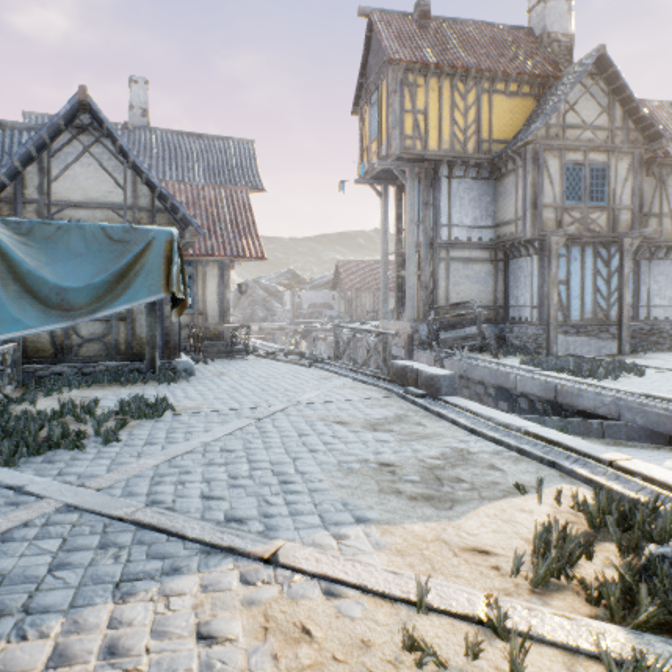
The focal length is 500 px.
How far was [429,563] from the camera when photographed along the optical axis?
11.8 ft

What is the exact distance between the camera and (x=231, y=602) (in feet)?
10.2

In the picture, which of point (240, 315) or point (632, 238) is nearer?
point (632, 238)

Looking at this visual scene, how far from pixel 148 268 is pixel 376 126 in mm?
13193

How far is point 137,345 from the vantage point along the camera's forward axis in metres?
11.8

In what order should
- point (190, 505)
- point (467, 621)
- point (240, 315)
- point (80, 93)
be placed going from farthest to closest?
point (240, 315), point (80, 93), point (190, 505), point (467, 621)

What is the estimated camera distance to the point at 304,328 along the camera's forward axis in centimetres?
2945

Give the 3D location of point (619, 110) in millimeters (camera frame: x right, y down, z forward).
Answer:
(9543, -7655, 16905)

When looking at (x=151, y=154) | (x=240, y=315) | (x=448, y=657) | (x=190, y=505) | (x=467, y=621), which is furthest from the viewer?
(x=240, y=315)

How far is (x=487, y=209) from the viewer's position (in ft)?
61.6

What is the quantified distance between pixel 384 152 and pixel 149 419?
13682 millimetres

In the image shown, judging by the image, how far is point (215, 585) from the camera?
328cm

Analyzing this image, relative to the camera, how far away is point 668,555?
3381 millimetres

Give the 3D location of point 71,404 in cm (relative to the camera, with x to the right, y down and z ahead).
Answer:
(-416, 106, 778)

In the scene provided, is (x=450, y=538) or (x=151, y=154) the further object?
(x=151, y=154)

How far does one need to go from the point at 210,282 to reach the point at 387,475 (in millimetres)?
13422

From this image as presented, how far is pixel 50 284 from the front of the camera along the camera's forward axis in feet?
25.3

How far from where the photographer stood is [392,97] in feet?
55.8

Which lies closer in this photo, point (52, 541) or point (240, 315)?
point (52, 541)

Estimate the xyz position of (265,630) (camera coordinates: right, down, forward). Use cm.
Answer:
(-40, 163, 285)

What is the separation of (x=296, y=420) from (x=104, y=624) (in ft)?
16.2

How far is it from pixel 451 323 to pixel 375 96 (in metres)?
9.11

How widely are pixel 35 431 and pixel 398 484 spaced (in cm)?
461
